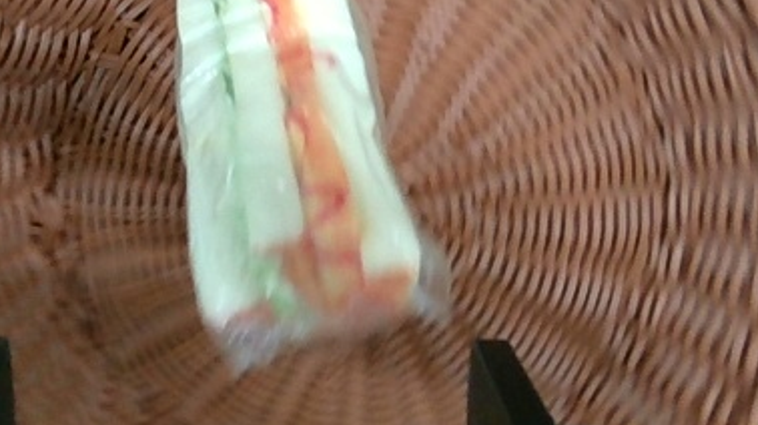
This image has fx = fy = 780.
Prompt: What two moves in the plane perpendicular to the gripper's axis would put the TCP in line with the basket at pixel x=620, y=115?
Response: right by 12.4 centimetres, up by 2.9 centimetres

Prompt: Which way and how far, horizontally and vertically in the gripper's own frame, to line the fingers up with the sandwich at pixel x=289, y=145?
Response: right by 0.9 centimetres, up by 4.0 centimetres

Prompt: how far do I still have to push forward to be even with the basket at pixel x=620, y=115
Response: 11.5 centimetres

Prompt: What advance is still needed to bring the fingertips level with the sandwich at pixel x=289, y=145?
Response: 2.1 centimetres

